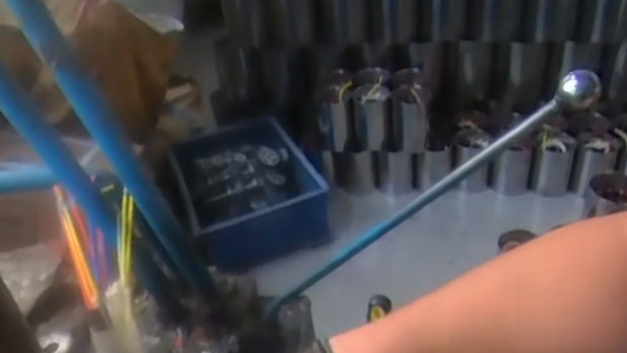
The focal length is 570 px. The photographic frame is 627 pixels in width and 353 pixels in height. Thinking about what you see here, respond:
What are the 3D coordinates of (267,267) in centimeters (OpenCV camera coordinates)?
(-9.9, 19.4, 122.3)

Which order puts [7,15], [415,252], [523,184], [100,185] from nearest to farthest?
[7,15] → [100,185] → [415,252] → [523,184]

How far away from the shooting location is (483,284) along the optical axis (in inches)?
16.50

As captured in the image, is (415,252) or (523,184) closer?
(415,252)

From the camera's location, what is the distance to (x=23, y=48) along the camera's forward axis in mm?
459

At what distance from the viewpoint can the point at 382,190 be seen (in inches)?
54.91

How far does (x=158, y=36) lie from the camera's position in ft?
3.635

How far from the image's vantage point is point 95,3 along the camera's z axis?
93.1 centimetres

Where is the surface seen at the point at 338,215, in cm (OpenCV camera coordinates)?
(5.5, 8.7, 127.0)

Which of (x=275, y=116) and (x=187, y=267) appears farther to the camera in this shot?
(x=275, y=116)

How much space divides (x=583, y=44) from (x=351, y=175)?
65.2cm

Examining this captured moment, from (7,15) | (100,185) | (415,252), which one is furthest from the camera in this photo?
(415,252)

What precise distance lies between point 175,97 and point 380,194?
574 millimetres

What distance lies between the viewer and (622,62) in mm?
1358

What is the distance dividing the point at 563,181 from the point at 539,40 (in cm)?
34.9

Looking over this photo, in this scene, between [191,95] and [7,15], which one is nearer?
[7,15]

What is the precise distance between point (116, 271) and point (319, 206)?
2.180ft

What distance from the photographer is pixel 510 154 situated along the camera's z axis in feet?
4.259

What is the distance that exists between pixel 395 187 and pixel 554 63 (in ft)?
1.647

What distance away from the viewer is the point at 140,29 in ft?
3.298

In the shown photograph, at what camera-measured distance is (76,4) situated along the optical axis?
94.0 cm

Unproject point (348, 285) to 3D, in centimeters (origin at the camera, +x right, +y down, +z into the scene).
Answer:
(6.7, 20.9, 109.7)

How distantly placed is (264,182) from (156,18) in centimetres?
43.9
